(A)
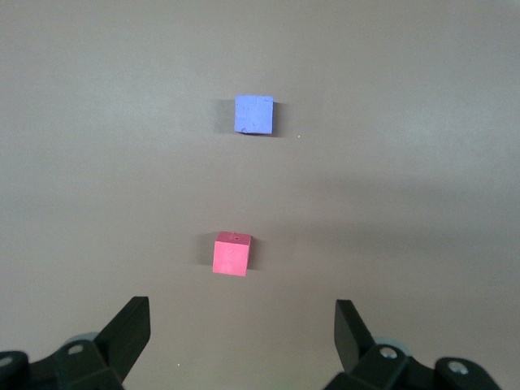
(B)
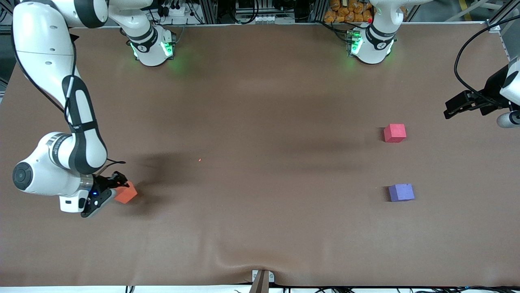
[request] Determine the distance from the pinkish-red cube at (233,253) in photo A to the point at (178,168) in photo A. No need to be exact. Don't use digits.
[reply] Nineteen centimetres.
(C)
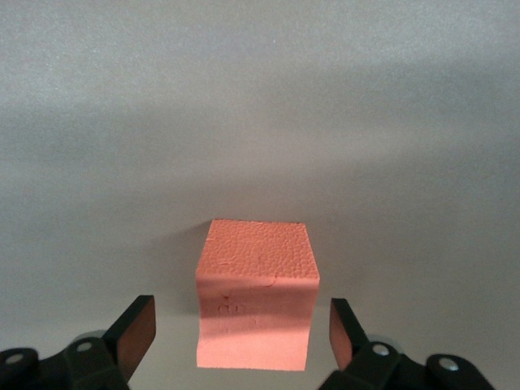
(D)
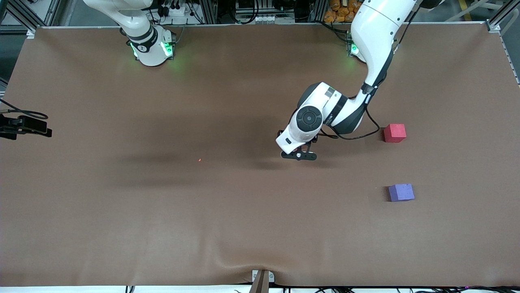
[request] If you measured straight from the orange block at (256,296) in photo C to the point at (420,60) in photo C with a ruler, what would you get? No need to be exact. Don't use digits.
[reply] Fifteen centimetres.
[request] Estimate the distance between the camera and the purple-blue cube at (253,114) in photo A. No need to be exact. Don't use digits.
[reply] Fifty-one centimetres.
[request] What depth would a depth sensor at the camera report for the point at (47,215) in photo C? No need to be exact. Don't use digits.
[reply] Twenty centimetres.
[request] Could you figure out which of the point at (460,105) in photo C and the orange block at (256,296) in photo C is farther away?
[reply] The point at (460,105) in photo C.
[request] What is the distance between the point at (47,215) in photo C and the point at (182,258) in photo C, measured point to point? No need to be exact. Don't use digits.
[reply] Nine centimetres.
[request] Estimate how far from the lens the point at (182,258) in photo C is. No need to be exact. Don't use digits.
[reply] Twenty-one centimetres.
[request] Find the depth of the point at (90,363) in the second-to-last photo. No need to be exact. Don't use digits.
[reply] Ten centimetres.
